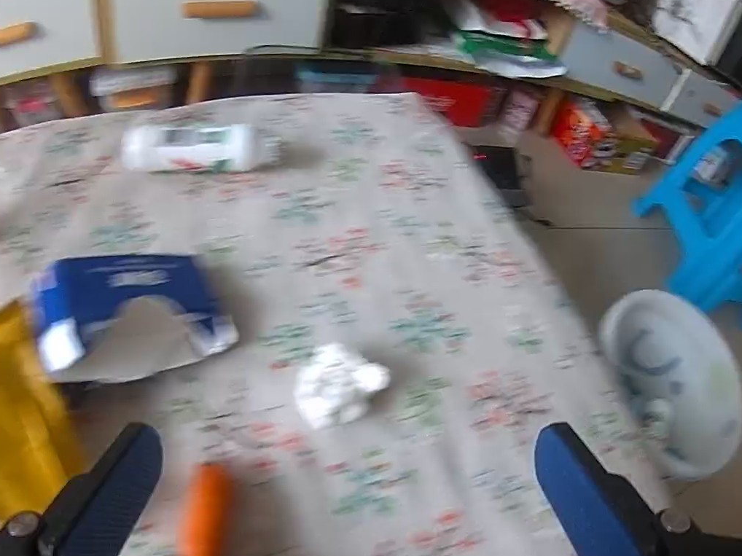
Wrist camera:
### In a left-right mirrored copy of the photo, which side of the white tissue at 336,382 is the white bottle at 150,148 on, left or right?
right

### If a printed copy of the photo were rotated by 180 degrees once, where would the torn blue carton at 114,319 be, left or right?
right

### Which way would a fan aimed from the yellow snack wrapper at the white tissue push the air, left or right as seen by the camera?
right

### If the yellow snack wrapper and the white bottle at 150,148 were towed in a line straight toward the camera, would the white bottle at 150,148 be in front?
no

